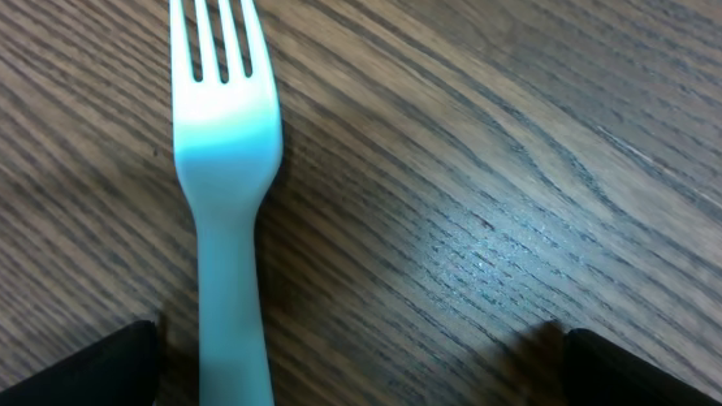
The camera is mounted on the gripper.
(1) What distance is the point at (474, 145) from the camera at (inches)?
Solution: 4.0 in
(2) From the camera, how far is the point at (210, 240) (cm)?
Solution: 9.6 cm
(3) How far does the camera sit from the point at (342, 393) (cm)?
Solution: 9.8 cm
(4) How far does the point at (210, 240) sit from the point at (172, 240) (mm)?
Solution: 12 mm
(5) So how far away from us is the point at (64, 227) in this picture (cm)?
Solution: 10.2 cm
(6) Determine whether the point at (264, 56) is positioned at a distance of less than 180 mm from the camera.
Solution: yes
